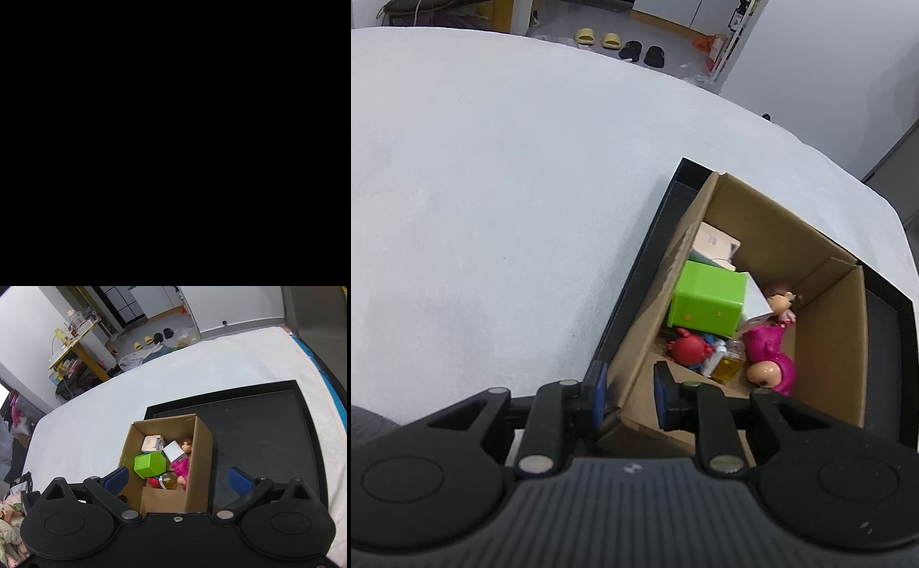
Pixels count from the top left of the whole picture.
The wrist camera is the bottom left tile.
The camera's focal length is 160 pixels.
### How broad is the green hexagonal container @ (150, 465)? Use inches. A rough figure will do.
About 2 in, judging by the image.

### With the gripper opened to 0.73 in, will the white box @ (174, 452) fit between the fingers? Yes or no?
no

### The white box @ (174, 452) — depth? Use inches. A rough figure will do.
Around 13 in.

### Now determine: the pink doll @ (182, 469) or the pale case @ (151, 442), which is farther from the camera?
That would be the pale case.

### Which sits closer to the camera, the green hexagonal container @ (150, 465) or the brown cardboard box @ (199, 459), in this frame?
Closer: the brown cardboard box

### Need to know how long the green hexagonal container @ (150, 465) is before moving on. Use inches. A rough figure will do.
around 3 in

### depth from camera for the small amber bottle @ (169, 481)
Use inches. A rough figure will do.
Close to 12 in.

